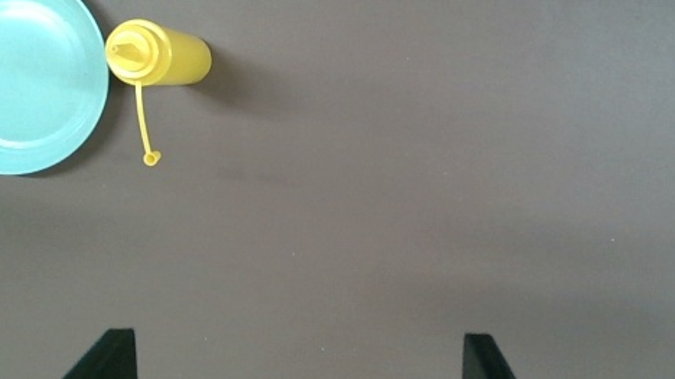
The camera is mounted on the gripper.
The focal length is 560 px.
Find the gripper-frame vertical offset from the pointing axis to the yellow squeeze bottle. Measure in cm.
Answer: Go 9.5 centimetres up.
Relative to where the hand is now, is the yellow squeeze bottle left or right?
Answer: For the yellow squeeze bottle, it's left.
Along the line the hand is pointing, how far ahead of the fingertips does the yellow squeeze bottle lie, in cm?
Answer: Roughly 24.0 centimetres ahead of the tips.
